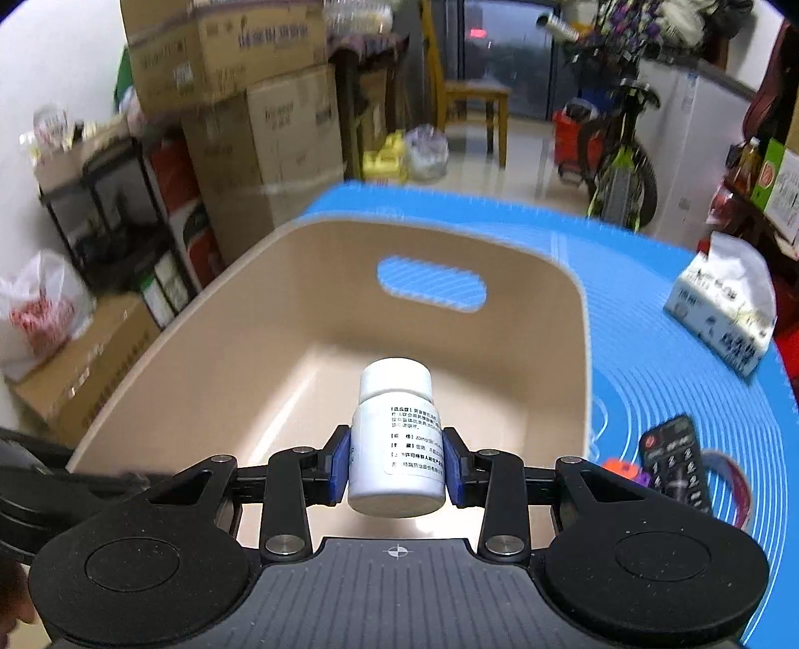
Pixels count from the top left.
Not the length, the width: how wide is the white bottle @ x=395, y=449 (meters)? 0.031 m
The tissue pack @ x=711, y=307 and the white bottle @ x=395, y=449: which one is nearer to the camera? the white bottle
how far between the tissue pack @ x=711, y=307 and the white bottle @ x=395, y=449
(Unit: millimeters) 386 mm
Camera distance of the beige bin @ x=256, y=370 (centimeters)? 25.5 cm
